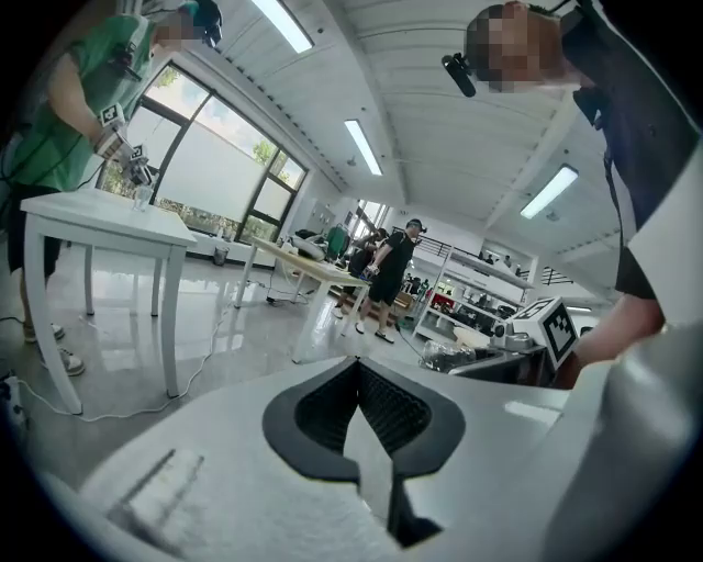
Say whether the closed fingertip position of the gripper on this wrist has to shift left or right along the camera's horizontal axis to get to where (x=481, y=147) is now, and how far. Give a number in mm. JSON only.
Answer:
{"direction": "right", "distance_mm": 1588}

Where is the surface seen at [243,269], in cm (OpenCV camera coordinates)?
(-205.0, -7.6, 273.6)

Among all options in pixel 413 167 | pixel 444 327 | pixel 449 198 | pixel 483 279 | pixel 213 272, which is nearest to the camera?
pixel 213 272

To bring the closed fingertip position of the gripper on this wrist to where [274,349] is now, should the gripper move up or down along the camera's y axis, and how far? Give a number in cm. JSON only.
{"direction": "down", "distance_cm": 55.8}

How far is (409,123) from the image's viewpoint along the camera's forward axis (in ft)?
5.412

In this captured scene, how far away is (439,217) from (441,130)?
219.3cm

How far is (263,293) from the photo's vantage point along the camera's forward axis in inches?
84.18

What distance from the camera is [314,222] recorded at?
11.636ft

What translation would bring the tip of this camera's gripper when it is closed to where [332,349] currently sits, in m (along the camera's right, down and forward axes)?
(-0.224, 0.712, 1.451)

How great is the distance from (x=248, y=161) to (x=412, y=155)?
114.09 inches

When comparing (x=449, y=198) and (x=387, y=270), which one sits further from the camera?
(x=449, y=198)

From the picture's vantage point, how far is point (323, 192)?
3979 millimetres

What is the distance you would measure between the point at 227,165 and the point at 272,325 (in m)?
2.823

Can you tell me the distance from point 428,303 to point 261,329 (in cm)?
267.7

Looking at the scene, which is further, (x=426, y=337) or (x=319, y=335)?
(x=426, y=337)

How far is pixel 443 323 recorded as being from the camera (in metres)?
3.482

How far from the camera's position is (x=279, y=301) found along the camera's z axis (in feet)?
7.079

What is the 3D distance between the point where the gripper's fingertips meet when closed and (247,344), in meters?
1.371

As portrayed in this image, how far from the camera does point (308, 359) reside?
1.266m

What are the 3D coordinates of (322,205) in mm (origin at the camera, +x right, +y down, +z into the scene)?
(-704, -1523, 3516)

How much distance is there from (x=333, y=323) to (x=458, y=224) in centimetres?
335.2

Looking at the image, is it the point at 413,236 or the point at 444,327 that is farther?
the point at 444,327

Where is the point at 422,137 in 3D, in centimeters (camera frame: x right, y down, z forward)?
(94.3, -187.5, 179.7)

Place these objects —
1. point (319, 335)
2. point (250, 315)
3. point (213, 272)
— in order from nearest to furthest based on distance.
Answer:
point (250, 315), point (319, 335), point (213, 272)

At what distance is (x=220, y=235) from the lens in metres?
2.542

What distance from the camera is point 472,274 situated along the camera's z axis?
19.870ft

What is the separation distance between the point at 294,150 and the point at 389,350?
4.103 m
